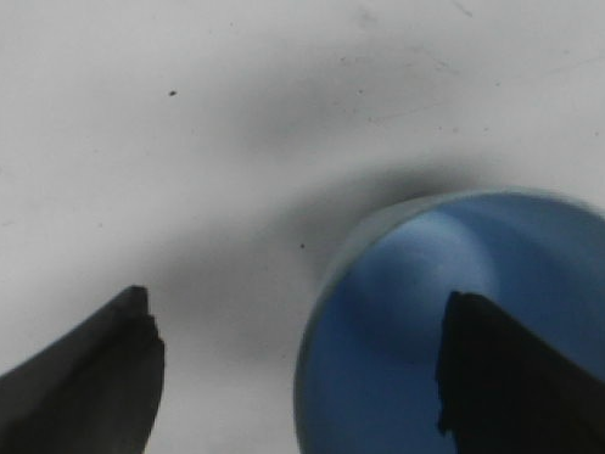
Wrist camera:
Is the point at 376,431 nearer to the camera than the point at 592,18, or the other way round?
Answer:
The point at 376,431
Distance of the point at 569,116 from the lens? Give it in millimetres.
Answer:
Approx. 186 millimetres
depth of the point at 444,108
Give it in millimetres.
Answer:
Approx. 185 millimetres
